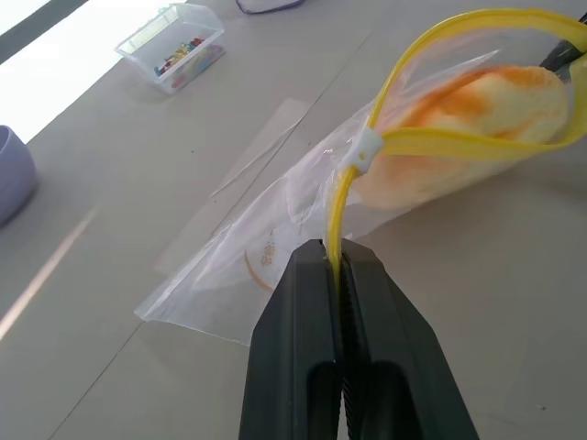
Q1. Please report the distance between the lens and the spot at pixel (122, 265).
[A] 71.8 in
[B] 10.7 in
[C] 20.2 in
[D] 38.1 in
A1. [B]

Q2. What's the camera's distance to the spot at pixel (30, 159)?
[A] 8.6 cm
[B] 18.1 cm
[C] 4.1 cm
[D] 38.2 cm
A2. [D]

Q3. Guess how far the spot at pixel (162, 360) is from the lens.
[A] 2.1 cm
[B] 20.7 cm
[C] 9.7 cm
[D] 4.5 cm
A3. [B]

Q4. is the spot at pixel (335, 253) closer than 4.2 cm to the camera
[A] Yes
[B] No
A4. [B]

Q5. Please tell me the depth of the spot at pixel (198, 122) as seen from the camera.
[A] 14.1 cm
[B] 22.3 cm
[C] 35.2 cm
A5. [C]

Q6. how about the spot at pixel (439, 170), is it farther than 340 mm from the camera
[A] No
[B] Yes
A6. [A]

